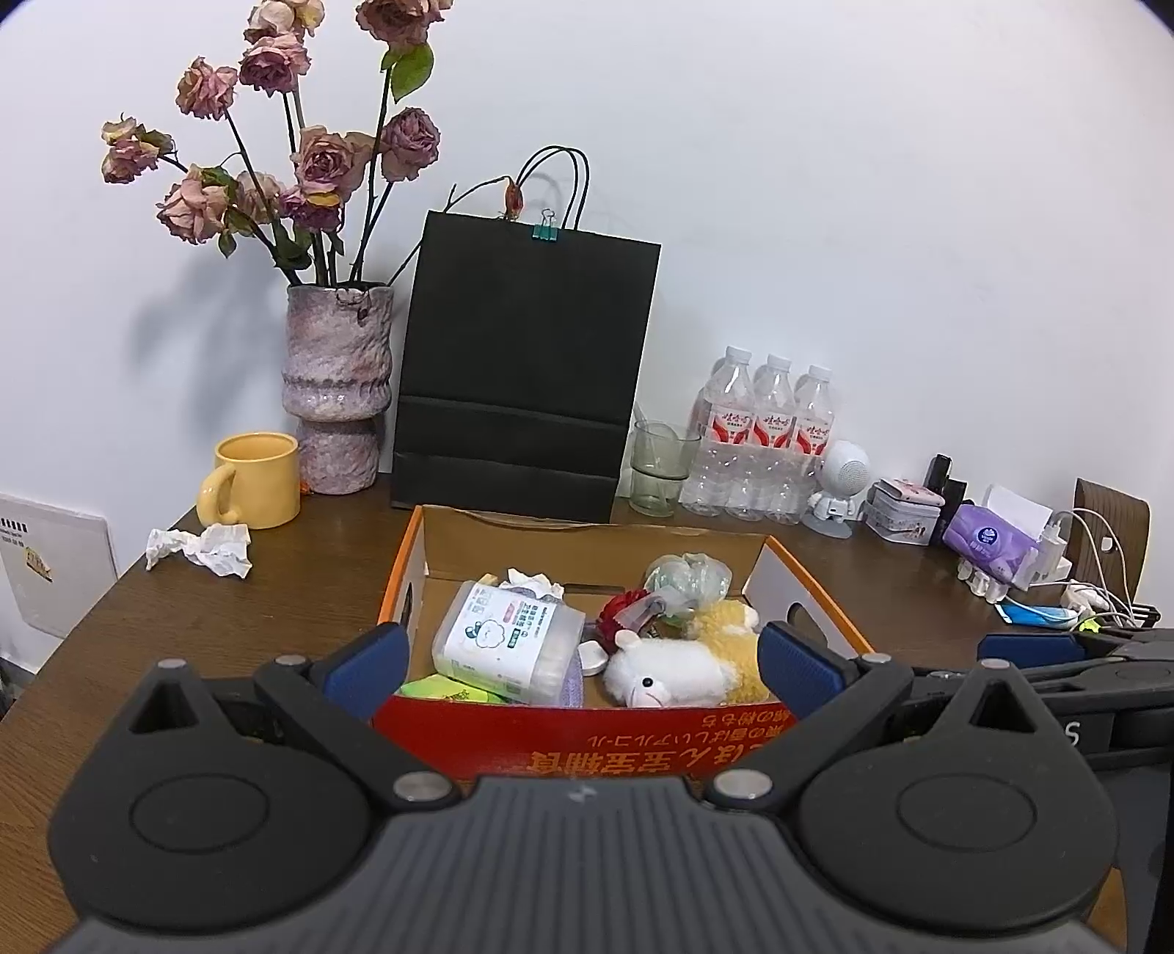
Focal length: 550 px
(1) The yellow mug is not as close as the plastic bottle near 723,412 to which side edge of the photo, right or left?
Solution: Right
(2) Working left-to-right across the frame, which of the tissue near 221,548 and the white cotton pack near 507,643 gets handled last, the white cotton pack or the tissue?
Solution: The white cotton pack
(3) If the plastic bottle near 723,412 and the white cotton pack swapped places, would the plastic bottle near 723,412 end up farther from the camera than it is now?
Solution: No
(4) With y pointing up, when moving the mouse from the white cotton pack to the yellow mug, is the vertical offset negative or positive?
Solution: Positive
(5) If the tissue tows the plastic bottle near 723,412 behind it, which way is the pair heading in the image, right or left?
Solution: Left
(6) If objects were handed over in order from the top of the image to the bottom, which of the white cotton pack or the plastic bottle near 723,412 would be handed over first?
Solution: The plastic bottle
